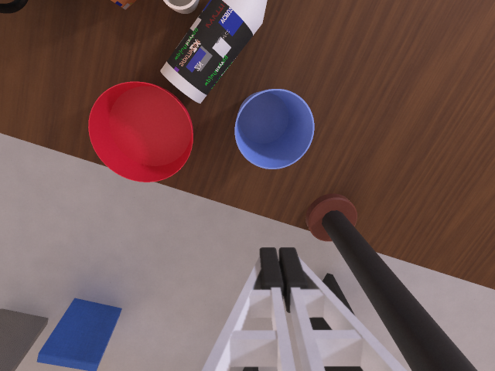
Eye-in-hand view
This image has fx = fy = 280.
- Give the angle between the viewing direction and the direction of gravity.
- 22 deg.
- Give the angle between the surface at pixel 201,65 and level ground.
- 11 deg.
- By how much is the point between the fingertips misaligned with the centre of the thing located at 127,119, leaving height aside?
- 13.1 centimetres.
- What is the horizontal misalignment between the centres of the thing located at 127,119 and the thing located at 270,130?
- 17.6 centimetres.
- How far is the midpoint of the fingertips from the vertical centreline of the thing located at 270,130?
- 4.5 centimetres.
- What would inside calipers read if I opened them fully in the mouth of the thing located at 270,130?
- 9.6 centimetres.
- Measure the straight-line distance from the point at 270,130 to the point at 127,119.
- 22.0 centimetres.
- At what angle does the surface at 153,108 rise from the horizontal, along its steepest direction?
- 0 deg.
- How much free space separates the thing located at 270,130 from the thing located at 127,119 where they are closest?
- 6.0 centimetres.
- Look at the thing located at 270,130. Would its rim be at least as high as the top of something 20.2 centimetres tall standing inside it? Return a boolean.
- False
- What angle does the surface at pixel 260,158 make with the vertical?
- 5 deg.
